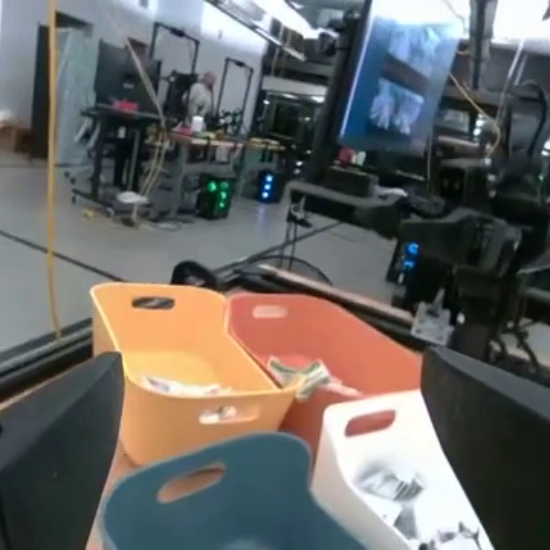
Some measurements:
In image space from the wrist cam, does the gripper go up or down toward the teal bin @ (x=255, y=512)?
down
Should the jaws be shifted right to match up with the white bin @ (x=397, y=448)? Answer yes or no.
yes
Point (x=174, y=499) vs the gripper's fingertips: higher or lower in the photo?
lower
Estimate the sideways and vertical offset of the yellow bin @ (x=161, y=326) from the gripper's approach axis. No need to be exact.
8 cm left, 17 cm down
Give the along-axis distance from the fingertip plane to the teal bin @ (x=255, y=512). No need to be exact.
15 cm
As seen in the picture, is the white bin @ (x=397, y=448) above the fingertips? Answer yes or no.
no
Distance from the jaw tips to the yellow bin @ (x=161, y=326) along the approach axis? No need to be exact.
38 cm
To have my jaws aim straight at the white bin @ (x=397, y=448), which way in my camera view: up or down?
down
